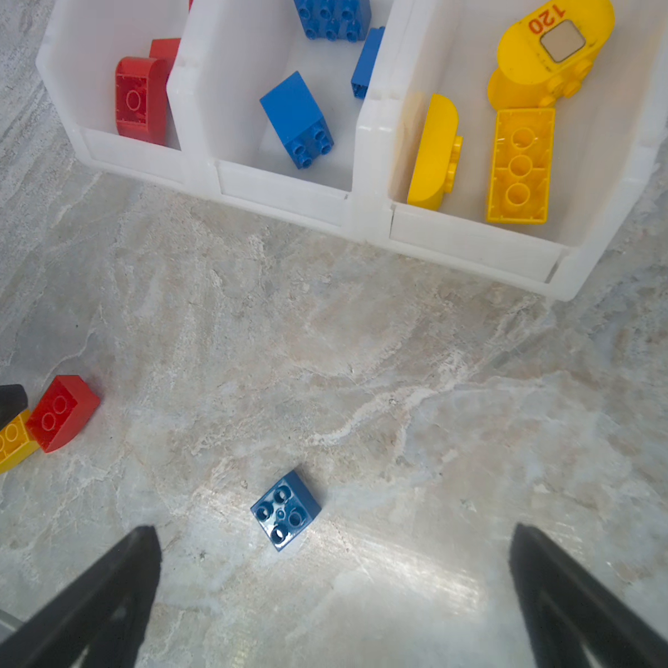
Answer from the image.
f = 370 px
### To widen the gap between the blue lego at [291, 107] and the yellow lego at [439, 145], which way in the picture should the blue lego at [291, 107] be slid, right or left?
Left

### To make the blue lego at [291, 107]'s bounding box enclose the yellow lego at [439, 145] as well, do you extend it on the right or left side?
Right

